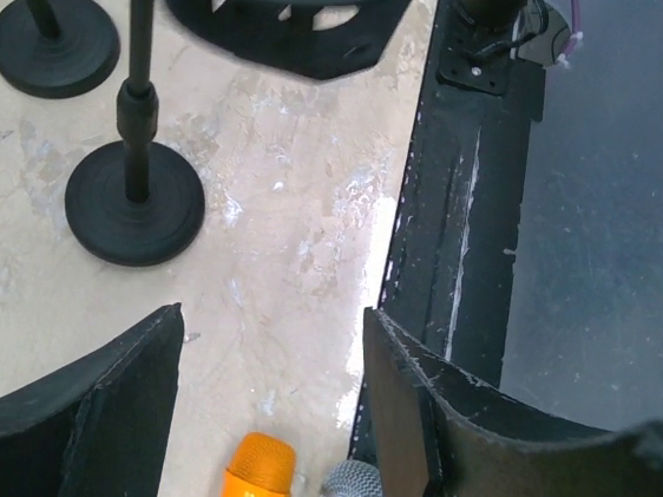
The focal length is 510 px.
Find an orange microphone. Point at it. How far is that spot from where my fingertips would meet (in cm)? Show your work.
Where the fingertips would meet: at (271, 319), depth ≈ 14.8 cm
Orange microphone: at (261, 466), depth ≈ 33.9 cm
Ahead = object depth - fingertip depth = 33.9 - 14.8 = 19.1 cm
Right of the fingertips ≈ -1.8 cm
Down from the fingertips ≈ 13.1 cm
Distance = √(ahead² + right² + down²) = √(19.1² + (-1.8)² + 13.1²) = 23.2 cm
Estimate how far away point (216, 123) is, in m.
0.463
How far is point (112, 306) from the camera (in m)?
0.400
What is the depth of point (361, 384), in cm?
40.7
